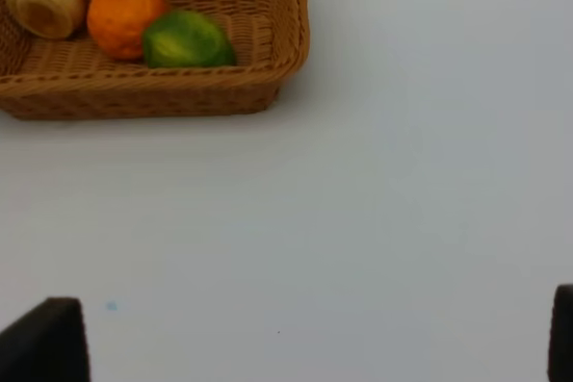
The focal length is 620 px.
**Question:** The green round fruit at pixel (185, 37) less wide than 0.03 m?
**Answer:** No.

**Question:** From this vantage point, how far off is the green round fruit at pixel (185, 37)?
**Answer:** Roughly 0.506 m from the viewpoint.

